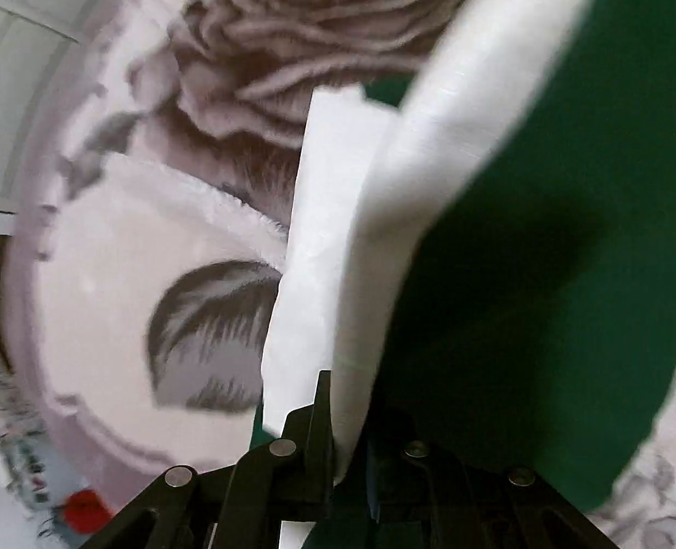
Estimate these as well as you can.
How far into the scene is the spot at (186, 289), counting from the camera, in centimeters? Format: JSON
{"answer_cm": 31.6}
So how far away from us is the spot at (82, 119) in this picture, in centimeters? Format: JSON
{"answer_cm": 42.4}
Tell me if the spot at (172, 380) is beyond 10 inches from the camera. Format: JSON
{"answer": true}
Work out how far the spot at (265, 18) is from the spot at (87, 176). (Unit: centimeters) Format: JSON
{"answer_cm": 33.4}
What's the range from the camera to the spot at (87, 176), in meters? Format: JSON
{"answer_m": 0.391}
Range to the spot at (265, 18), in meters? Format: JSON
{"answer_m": 0.306}
